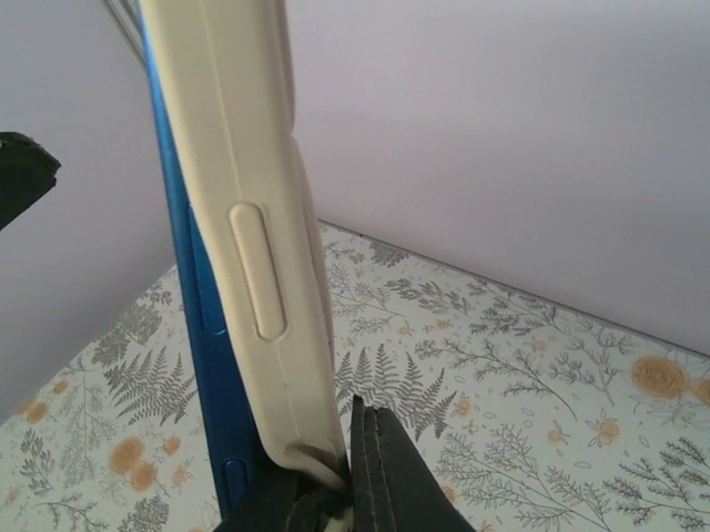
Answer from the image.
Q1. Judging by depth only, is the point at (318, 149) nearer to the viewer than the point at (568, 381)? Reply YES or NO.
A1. NO

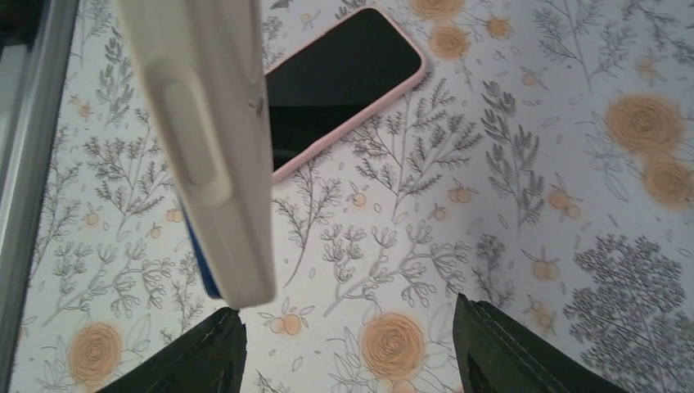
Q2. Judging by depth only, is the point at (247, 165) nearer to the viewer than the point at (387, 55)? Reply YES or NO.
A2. YES

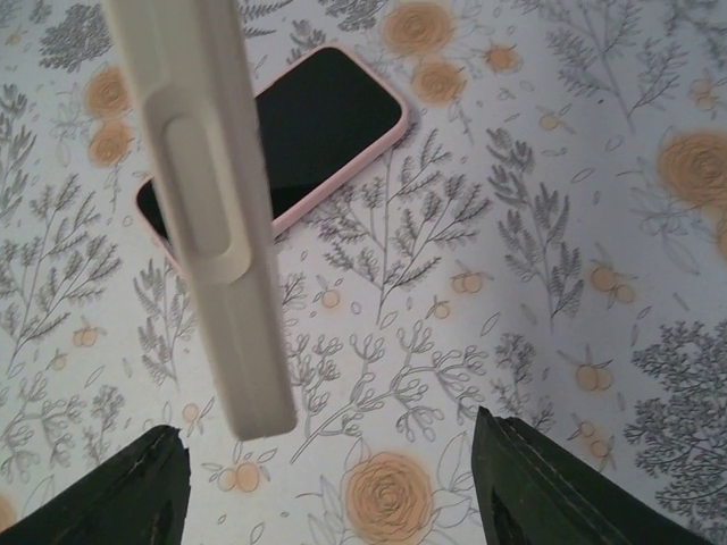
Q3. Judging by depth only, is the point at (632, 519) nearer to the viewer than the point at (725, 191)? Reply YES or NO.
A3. YES

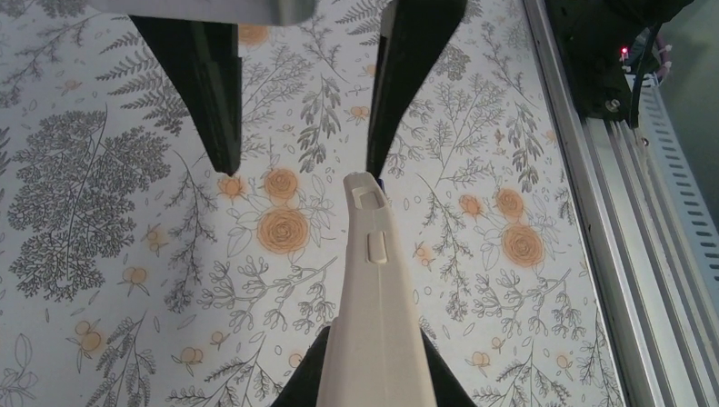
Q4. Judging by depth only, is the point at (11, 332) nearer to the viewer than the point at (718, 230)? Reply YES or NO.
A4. YES

